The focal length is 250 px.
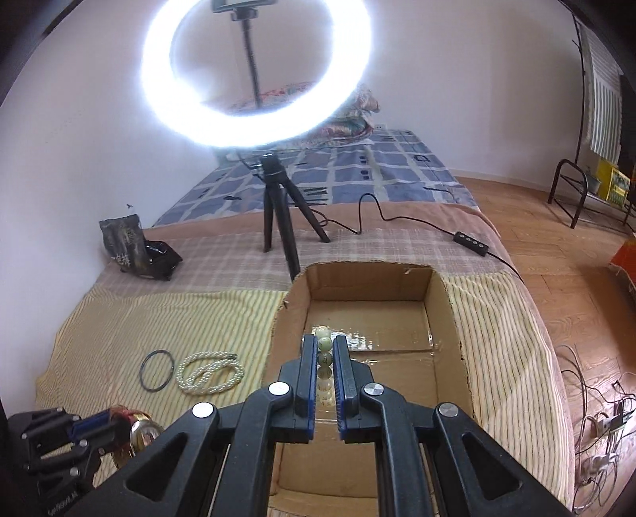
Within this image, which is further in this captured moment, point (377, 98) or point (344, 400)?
point (377, 98)

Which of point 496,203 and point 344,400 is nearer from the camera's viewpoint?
point 344,400

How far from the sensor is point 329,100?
0.712ft

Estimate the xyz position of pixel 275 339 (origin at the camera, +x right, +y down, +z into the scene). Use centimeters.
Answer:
(-4.3, 6.0, 23.0)

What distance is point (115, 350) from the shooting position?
300 mm

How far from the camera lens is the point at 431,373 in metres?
0.234

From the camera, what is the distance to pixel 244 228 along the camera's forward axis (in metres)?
0.512

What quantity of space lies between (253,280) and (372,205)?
303 mm

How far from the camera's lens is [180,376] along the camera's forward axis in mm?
263

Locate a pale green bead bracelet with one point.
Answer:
(324, 344)

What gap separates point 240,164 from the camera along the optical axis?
0.990 meters

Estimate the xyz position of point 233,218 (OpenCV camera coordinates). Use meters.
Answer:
(-0.211, -0.143, 0.554)

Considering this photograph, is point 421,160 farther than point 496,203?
No

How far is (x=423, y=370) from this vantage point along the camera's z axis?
23.8cm

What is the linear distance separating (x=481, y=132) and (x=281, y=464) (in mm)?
1834

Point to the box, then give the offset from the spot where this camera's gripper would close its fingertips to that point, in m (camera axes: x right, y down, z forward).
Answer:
[437,302], offset (0.132, -0.008, 0.125)

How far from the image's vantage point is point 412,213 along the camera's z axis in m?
0.473

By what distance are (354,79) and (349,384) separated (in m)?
0.279

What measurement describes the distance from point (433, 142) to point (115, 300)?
1733 mm
